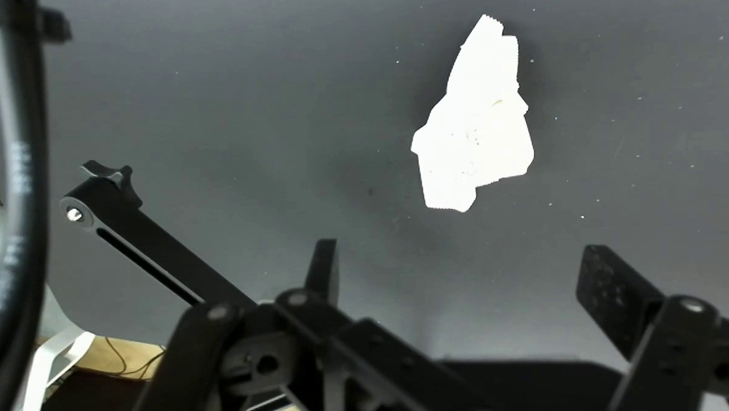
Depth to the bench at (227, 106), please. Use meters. 0.492 meters
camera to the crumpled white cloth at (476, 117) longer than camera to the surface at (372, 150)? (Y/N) N
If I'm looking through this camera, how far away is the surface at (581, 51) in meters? 0.384 meters
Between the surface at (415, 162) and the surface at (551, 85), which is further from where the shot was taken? the surface at (415, 162)
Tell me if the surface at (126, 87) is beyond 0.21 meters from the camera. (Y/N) Y
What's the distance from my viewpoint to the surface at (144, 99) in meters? 0.512 meters
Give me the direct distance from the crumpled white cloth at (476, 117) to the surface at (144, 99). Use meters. 0.369 meters
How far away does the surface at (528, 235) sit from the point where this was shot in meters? 0.493 meters
